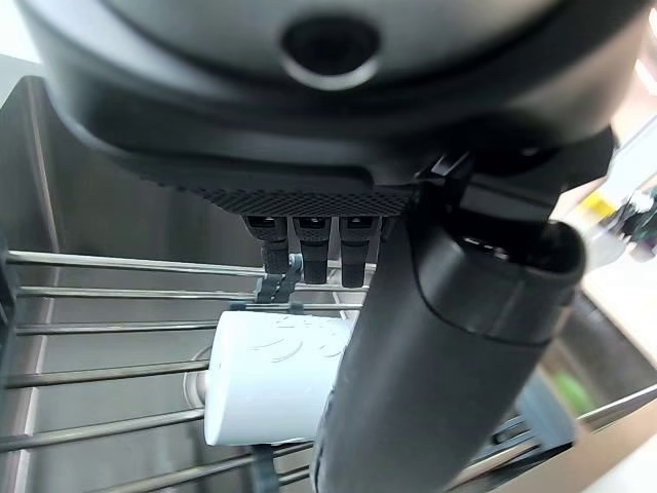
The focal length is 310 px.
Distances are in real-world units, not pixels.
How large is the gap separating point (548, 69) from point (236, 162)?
0.175 feet

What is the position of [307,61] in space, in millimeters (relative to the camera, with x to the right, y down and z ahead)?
(-5, -29, 46)

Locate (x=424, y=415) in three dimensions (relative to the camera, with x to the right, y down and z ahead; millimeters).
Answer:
(21, 39, 78)

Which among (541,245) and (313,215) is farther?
(313,215)

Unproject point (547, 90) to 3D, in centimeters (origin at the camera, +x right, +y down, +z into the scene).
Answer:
(3.1, -2.6, 4.8)

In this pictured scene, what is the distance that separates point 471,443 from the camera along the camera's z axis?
3.14 inches

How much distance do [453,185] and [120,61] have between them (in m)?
0.060

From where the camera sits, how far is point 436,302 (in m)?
0.067

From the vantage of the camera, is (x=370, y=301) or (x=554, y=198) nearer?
(x=554, y=198)

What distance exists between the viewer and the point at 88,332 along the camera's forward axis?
7.90 inches

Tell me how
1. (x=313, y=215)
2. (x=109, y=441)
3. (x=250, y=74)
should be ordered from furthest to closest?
(x=109, y=441), (x=313, y=215), (x=250, y=74)

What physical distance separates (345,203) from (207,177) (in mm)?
36

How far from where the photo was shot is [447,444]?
80 mm

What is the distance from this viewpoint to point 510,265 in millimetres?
60

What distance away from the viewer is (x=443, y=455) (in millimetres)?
82

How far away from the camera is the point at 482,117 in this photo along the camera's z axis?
5.2 centimetres

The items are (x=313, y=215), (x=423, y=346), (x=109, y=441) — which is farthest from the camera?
(x=109, y=441)

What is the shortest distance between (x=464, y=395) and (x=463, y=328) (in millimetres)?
19

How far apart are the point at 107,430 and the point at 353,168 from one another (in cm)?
20.2

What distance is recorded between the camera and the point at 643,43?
46mm

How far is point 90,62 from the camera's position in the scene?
44 mm

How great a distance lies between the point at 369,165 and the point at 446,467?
3.22 inches
